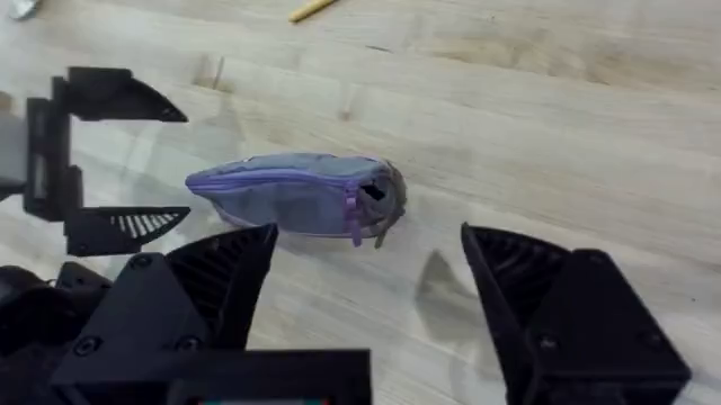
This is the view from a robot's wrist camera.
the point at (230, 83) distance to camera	21.1in.
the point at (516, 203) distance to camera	15.3in.
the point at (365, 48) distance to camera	18.6in.
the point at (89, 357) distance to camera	4.1in.
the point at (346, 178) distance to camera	14.4in.
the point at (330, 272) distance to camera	17.5in.
